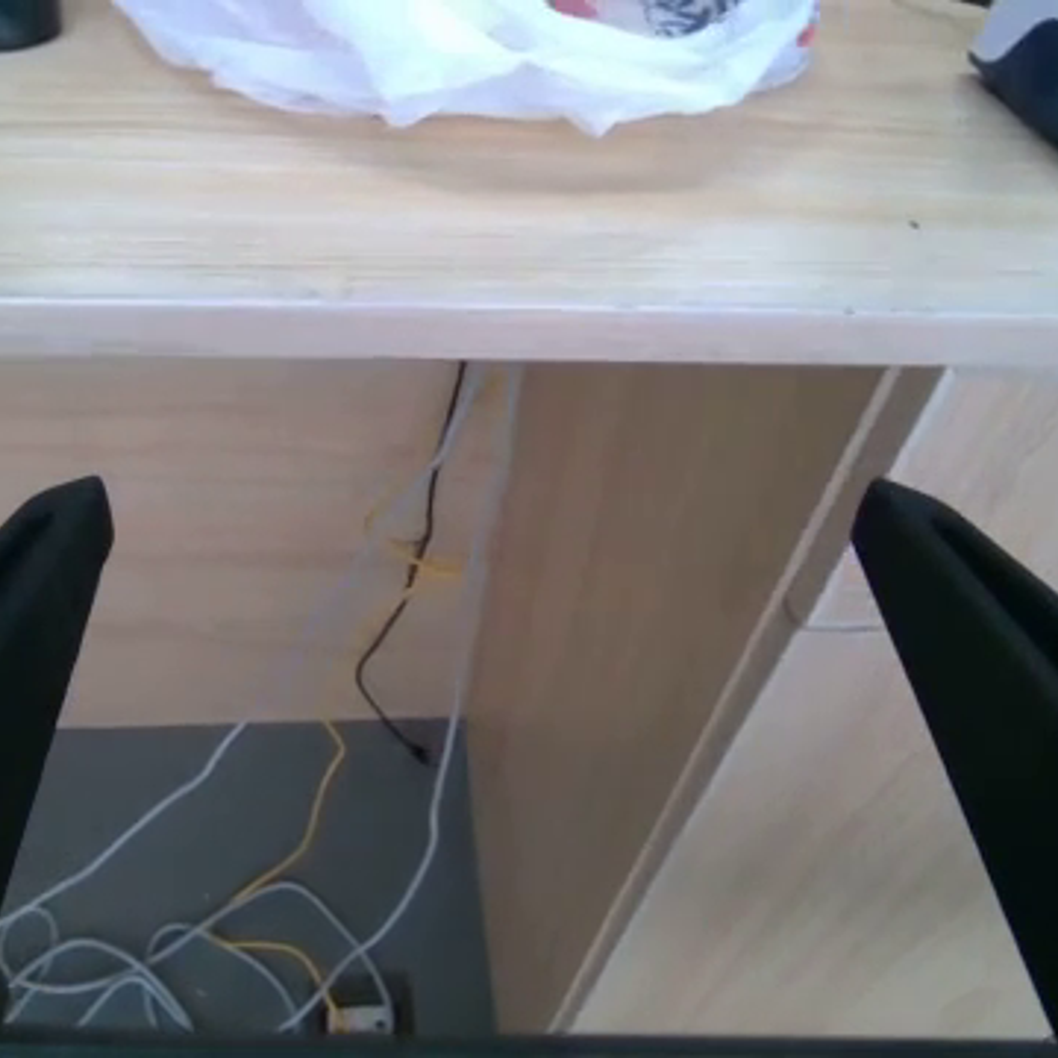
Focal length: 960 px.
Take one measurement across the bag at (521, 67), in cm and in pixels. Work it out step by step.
Real size ≈ 23.2 cm
Edges: (183, 67), (803, 67)
Size in the image = 803 − 183 = 620 px
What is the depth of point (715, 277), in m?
0.287
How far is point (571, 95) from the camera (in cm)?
30.8
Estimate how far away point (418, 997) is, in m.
1.046
